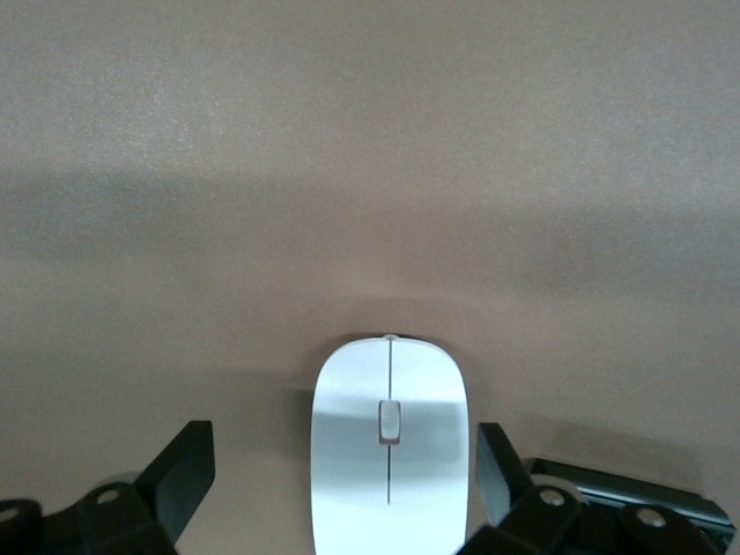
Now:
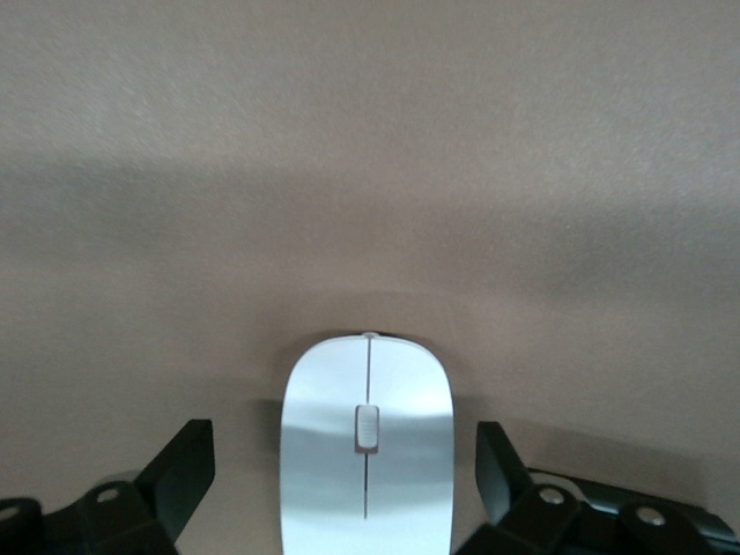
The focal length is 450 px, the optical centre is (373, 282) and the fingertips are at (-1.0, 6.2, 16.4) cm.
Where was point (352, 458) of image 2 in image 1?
[376, 448]
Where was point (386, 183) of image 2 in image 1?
[404, 199]
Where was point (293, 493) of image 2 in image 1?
[322, 479]
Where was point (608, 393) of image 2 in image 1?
[609, 388]
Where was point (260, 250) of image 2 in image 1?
[289, 260]
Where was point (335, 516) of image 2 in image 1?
[362, 501]
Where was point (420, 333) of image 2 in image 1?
[436, 335]
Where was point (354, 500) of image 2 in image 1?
[379, 486]
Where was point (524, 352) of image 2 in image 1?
[531, 351]
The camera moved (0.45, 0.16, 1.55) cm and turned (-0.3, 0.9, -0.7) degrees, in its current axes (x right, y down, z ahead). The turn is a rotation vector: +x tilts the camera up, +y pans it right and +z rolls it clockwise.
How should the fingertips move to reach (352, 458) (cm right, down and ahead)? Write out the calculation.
Match in image 1: (376, 448)
Lens distortion: small
Without the rotation = (376, 448) rotated by (0.3, -0.9, 0.7) degrees = (367, 445)
Disparity in x = 367 - 352 = 15 px
Pixels from centre = 367 - 373 = -6 px
Depth = (focal length * move right - pixels from centre * move ahead) / disparity = (450 * 0.45 - (-6) * 1.55) / 15 = (202.5 - (-9.3)) / 15 = 211.8 / 15 = 14.1 cm
Right of the camera = (x - centre x) * depth / focal length = (352 - 373) * 14.1 / 450 = -0.7 cm
Down from the camera = (y - centre y) * depth / focal length = (458 - 282) * 14.1 / 450 = 5.5 cm
Offset = (right, down, depth) - fingertips = (-0.7, 5.5, 14.1) - (-1.0, 6.2, 16.4) = (0.3, -0.7, -2.3) cm
Between the fingers? yes
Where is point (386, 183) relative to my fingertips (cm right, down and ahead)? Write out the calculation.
Match in image 1: (404, 199)
Lens distortion: small
Without the rotation = (404, 199) rotated by (0.3, -0.9, 0.7) degrees = (398, 197)
Disparity in y = 197 - 183 = 14 px
Pixels from centre = 197 - 282 = -85 px
Depth = (focal length * move down - pixels from centre * move ahead) / disparity = (450 * 0.16 - (-85) * 1.55) / 14 = (72 - (-131.75)) / 14 = 203.75 / 14 = 14.6 cm
Right of the camera = (x - centre x) * depth / focal length = (386 - 373) * 14.6 / 450 = 0.4 cm
Down from the camera = (y - centre y) * depth / focal length = (183 - 282) * 14.6 / 450 = -3.2 cm
Offset = (right, down, depth) - fingertips = (0.4, -3.2, 14.6) - (-1.0, 6.2, 16.4) = (1.4, -9.4, -1.8) cm
Between the fingers? no
